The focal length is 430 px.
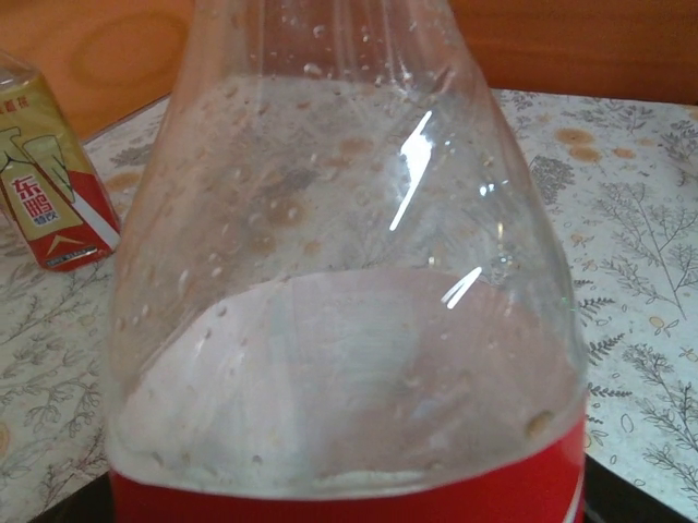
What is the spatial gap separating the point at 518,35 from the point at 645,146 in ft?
0.786

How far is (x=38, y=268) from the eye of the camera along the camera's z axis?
34.5 cm

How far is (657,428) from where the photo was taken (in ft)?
0.707

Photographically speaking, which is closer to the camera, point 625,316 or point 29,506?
point 29,506

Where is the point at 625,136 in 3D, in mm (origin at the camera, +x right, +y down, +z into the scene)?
(297, -134, 454)

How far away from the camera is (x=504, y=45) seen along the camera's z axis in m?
0.579

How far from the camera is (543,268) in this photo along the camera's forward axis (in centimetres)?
30.6

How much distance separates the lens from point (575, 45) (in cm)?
55.0

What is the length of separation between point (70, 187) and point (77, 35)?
364 mm

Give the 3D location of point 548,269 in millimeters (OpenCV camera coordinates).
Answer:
(143, 7, 306)

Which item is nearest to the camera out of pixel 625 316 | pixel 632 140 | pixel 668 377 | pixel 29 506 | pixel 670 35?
pixel 29 506

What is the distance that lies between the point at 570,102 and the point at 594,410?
1.438 feet

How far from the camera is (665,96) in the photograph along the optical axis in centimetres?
55.1

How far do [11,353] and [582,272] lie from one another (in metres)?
0.396

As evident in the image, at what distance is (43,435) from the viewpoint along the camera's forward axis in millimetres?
233

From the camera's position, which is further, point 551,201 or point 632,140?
point 632,140

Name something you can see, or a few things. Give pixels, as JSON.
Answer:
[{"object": "red-label bottle", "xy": [337, 306]}]

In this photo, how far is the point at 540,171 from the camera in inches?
16.11
